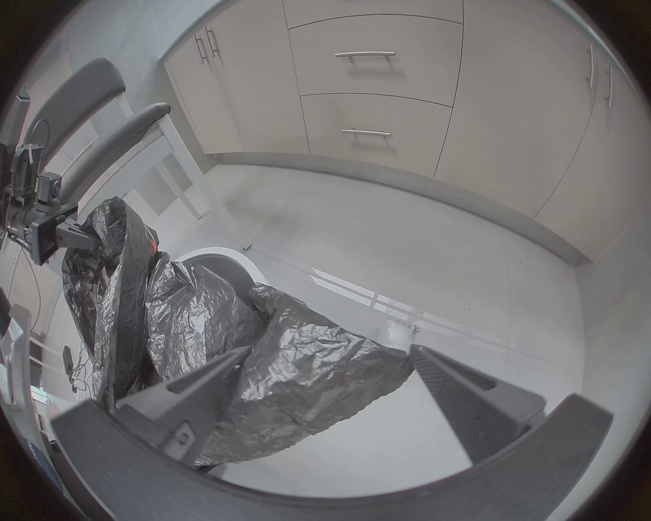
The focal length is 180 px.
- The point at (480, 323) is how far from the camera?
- Roughly 33.3cm from the viewpoint.
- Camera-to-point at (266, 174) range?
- I'd estimate 79.0cm.
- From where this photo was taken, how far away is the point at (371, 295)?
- The camera is 41.3cm from the point at (371, 295).
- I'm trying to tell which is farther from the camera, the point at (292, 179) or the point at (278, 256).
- The point at (292, 179) is further.
